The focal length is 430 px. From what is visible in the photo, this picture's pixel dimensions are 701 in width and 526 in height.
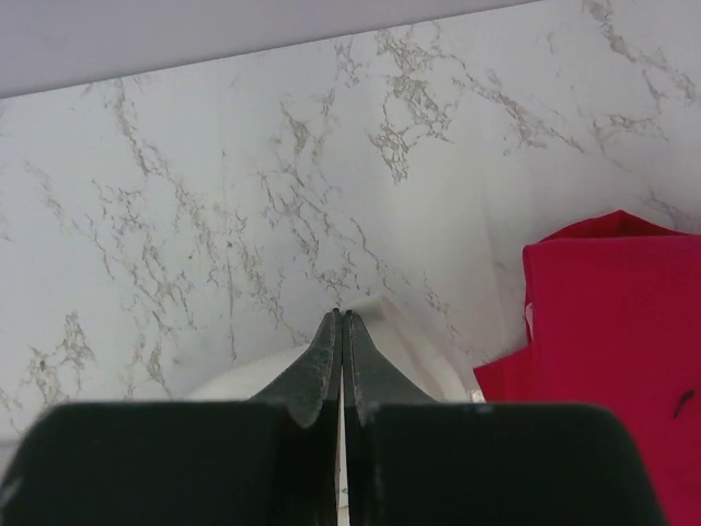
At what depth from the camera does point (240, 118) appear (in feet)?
1.24

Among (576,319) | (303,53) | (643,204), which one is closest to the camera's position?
(576,319)

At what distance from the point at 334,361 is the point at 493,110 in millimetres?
309

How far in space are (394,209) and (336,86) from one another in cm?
12.1

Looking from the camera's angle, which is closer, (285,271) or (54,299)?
(285,271)

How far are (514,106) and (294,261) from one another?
21.7 cm

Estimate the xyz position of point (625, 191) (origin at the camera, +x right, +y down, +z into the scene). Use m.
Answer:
(0.210, -0.055, 0.321)

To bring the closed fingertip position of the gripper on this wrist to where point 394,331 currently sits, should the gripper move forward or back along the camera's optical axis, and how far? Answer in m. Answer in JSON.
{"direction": "forward", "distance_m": 0.184}

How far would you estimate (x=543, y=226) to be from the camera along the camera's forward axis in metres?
0.33

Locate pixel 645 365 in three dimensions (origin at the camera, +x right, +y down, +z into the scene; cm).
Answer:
(16.6, 5.7, 23.6)

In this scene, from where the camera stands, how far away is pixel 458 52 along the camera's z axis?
355 millimetres

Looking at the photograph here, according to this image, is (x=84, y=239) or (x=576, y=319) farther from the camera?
(x=84, y=239)

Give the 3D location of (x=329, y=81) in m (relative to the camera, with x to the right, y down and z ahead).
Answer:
(-0.017, -0.158, 0.370)

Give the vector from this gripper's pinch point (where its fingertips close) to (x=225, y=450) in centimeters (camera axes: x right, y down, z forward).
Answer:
(-0.7, -0.7, -11.7)

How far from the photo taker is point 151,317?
370mm

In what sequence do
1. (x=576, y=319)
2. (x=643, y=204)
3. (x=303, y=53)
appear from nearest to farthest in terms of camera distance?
(x=576, y=319) < (x=643, y=204) < (x=303, y=53)

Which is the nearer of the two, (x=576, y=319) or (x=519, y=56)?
(x=576, y=319)

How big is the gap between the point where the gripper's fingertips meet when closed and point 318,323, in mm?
200

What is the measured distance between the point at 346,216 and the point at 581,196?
0.18 metres

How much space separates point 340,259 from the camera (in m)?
0.35

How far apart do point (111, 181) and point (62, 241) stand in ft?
0.23

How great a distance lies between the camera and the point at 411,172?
0.35 meters

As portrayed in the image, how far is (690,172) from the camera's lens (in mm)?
315

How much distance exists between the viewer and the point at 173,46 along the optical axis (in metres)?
0.37

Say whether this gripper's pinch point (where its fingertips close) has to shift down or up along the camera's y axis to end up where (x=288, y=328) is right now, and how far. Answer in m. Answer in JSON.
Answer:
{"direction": "down", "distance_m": 0.031}

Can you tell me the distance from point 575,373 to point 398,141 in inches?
8.51

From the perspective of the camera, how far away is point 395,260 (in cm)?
34.2
